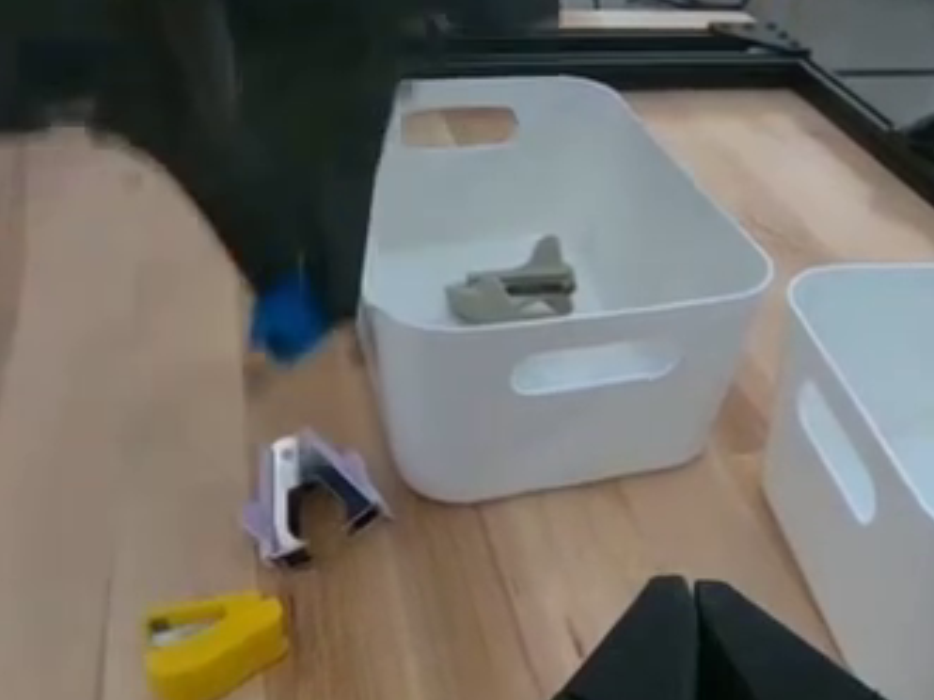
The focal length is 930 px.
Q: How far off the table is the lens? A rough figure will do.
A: 237 mm
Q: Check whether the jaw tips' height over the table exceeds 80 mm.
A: yep
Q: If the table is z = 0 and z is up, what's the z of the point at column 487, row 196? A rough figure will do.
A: 28 mm
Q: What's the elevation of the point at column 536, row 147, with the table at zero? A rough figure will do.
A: 51 mm
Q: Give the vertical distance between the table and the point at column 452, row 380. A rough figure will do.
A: 61 mm
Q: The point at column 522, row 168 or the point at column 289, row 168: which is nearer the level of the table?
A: the point at column 522, row 168
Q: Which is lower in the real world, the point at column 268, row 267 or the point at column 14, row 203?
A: the point at column 14, row 203
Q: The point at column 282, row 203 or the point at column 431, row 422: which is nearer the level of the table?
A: the point at column 431, row 422
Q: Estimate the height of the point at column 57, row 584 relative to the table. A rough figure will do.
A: 0 mm
